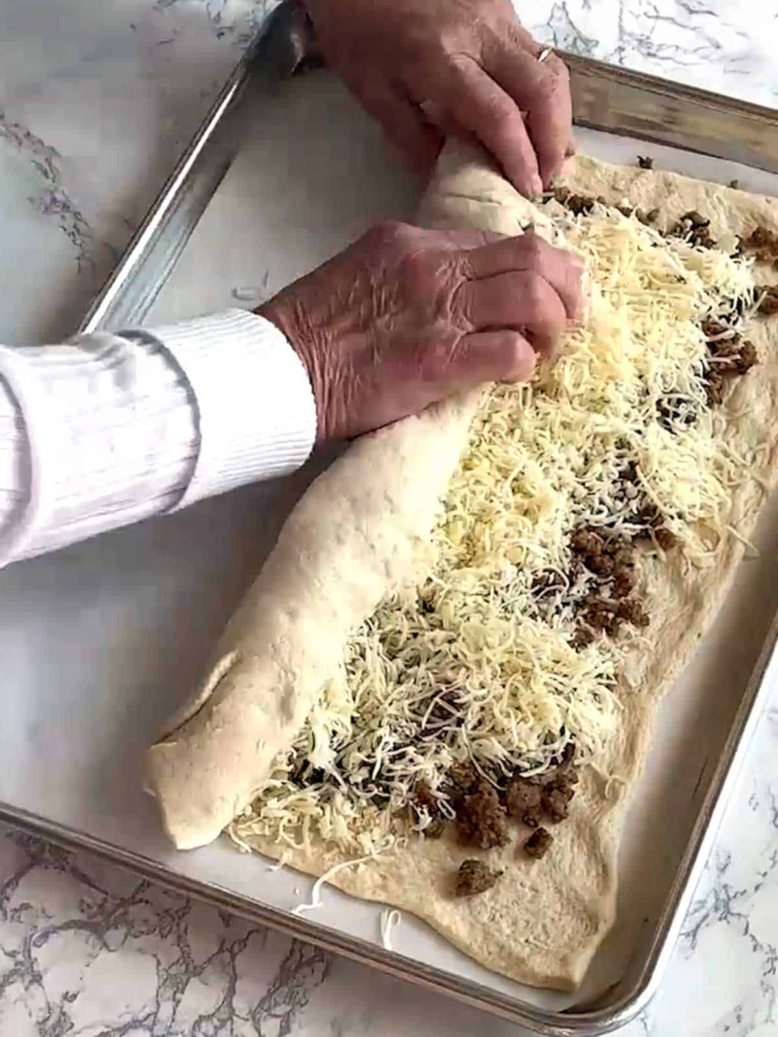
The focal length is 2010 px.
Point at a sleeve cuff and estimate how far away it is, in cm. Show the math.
Location: (242, 399)
Endpoints: (223, 314), (260, 478)
Apparent size = √((260 - 223)² + (478 - 314)²) = 168 px
Physical size ≈ 8.0 cm
Depth = focal length × physical size / apparent size = 2010 × 8.0 / 168 = 95.7 cm
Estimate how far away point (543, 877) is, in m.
0.922
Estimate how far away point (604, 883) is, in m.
0.919
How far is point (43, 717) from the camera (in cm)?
98.0
